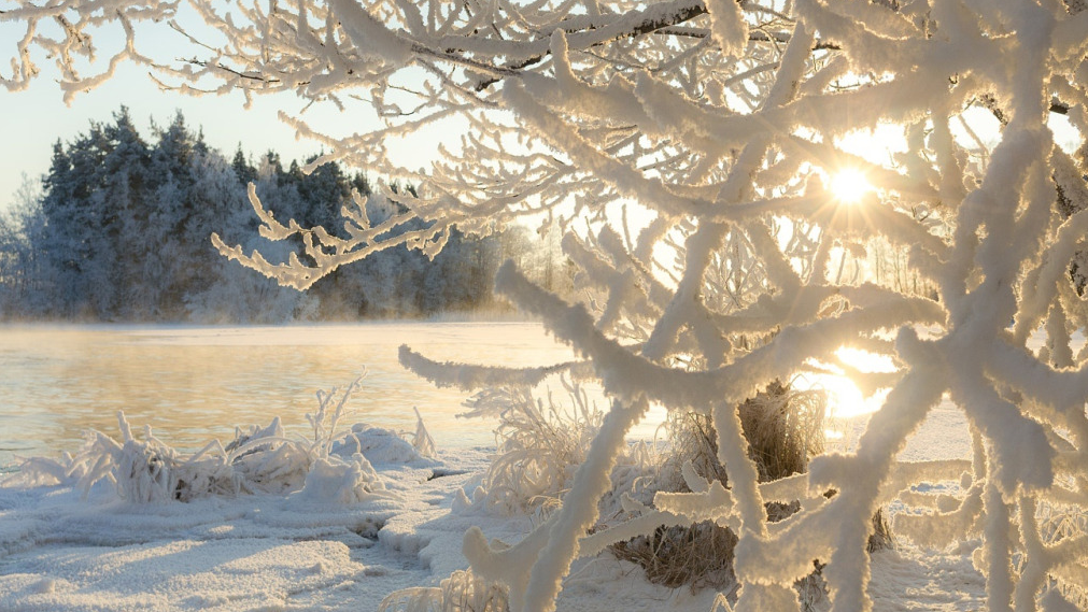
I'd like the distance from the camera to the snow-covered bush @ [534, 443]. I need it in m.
3.90 m, roughly.
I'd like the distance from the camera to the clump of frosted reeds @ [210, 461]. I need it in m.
4.77 m, roughly.
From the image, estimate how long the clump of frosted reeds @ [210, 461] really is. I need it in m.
About 2.00 m, I think.
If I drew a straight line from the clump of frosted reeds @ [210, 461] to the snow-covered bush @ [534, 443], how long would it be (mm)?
1839 mm or so.
